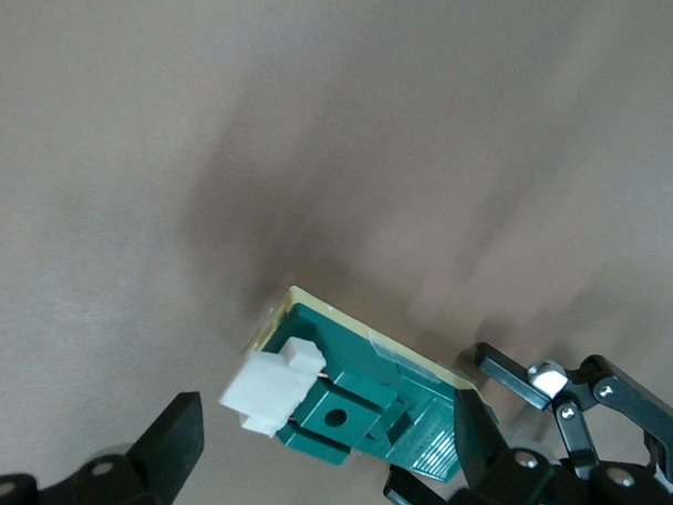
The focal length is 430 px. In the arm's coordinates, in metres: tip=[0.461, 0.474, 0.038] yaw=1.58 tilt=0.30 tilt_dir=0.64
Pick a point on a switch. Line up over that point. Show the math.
Switch: pixel (371, 412)
Going straight down, the gripper lands at: (328, 398)
Error right in the picture ≈ 0.016 m
Error up in the picture ≈ -0.009 m
Picture right, in the arm's axes = (cos(yaw), sin(yaw)) = (cos(1.58), sin(1.58)) = (-0.009, 1.000)
Picture up, in the arm's axes = (-sin(yaw), cos(yaw)) = (-1.000, -0.009)
Move = error right × picture right + error up × picture up = 0.016 × (-0.009, 1.000) + (-0.009) × (-1.000, -0.009) = (0.009, 0.016) m
Target = tip + move = (0.461, 0.474) + (0.009, 0.016) = (0.470, 0.490) m
Distance to move = √(0.009² + 0.016²) = 0.018 m
Lined up already (within 0.02 m)? 0.018 < 0.02, so yes
